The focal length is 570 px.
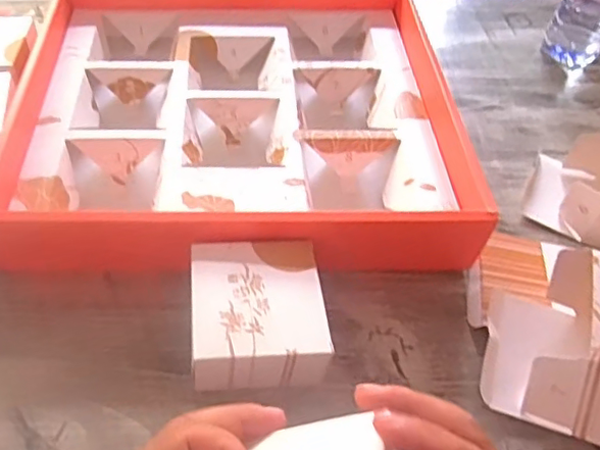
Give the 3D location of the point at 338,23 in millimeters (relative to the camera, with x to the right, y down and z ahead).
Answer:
(39, -220, 616)

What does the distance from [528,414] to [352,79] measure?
1.058 feet

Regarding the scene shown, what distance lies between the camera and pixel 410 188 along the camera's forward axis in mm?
473

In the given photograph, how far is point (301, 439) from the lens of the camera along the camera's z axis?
0.293 m

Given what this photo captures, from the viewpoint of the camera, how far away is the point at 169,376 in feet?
1.301

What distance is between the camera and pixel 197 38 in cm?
57.1

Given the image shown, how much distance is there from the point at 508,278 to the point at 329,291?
5.26 inches

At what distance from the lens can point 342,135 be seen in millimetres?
498

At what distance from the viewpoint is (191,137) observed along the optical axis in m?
0.494

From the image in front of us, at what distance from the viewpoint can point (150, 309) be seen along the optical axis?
428mm

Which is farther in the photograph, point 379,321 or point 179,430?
point 379,321

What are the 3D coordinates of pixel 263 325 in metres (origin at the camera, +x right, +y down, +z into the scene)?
(-0.025, 0.062, 0.369)

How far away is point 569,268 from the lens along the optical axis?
0.435 m

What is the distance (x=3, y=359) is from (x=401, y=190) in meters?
0.327

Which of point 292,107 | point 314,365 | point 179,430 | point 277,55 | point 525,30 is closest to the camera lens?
point 179,430

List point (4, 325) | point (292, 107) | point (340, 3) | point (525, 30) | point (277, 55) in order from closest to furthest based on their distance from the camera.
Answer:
point (4, 325) → point (292, 107) → point (277, 55) → point (340, 3) → point (525, 30)

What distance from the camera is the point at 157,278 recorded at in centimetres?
44.1

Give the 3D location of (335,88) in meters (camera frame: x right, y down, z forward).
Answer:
(0.032, -0.135, 0.559)

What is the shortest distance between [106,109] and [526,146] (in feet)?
1.318

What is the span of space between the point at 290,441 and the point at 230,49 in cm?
41.6

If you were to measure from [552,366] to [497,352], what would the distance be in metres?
0.033

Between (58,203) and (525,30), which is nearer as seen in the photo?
(58,203)
